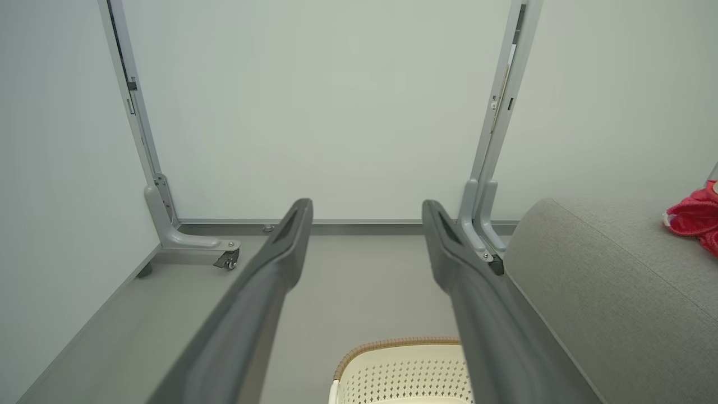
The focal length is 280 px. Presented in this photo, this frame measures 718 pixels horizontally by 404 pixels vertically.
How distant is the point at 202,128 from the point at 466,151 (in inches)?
30.25

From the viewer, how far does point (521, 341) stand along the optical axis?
55 millimetres

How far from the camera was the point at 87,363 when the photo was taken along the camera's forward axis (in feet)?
1.748

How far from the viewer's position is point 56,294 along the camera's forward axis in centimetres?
44.9

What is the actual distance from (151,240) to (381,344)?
25.46 inches

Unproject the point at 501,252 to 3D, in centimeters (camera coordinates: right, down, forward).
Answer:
(43.9, 17.9, 83.6)

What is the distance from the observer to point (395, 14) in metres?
0.663

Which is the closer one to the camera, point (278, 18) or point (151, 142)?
point (278, 18)

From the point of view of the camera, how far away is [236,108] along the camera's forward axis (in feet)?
2.377

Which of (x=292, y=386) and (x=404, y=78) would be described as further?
(x=404, y=78)

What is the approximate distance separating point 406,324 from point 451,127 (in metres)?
0.554

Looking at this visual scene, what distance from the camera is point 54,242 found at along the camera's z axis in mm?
446

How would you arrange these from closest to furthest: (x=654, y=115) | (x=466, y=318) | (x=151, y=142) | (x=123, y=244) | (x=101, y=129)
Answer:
1. (x=466, y=318)
2. (x=101, y=129)
3. (x=123, y=244)
4. (x=151, y=142)
5. (x=654, y=115)

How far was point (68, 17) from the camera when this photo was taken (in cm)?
43.5

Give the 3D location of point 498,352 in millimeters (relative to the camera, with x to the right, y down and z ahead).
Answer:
(29, 32, 55)

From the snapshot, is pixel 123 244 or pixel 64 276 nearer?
pixel 64 276

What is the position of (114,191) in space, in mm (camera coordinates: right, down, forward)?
(-527, -6, 573)

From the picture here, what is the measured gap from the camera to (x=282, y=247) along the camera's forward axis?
0.084m

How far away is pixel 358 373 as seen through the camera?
45.1 centimetres

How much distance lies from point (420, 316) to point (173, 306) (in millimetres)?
619

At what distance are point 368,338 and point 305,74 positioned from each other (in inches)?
26.16

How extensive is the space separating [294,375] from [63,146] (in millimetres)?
602

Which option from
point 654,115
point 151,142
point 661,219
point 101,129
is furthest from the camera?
point 654,115
